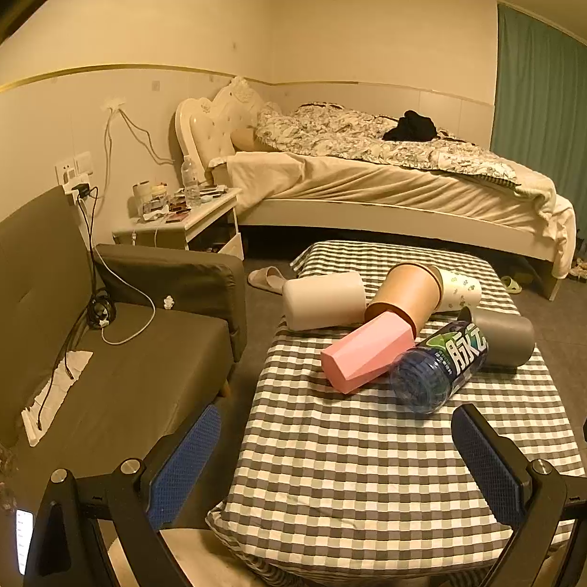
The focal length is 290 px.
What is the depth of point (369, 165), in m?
1.185
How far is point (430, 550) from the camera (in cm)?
18.6
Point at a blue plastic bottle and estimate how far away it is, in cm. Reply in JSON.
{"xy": [428, 372], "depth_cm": 26.9}
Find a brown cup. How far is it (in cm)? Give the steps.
Location: (410, 291)
Edge pixels: (382, 284), (430, 313)
Span in pixels = √((430 - 382)² + (313 - 284)²) = 56 px
True span ≈ 7.2 cm
Distance = focal length × true span / span in pixels = 290 × 7.2 / 56 = 37.3 cm
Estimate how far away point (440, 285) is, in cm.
37.7
